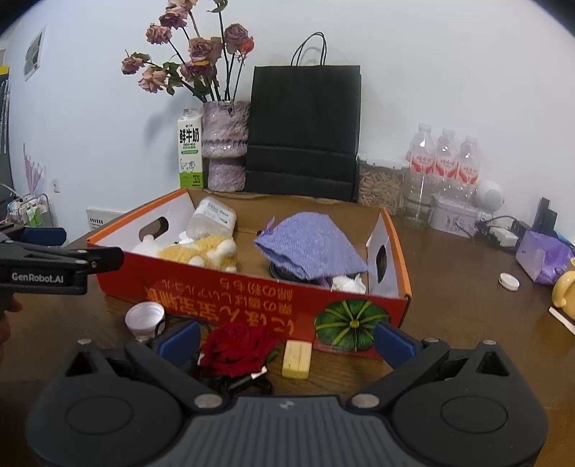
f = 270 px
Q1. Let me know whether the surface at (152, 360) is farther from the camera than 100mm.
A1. No

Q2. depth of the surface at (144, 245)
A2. Roughly 28.8cm

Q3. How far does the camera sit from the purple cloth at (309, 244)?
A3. Roughly 29.1cm

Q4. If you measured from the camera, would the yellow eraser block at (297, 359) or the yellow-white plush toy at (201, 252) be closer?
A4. The yellow eraser block

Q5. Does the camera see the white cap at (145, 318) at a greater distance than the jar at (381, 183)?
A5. No

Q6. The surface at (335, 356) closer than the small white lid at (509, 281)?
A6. Yes

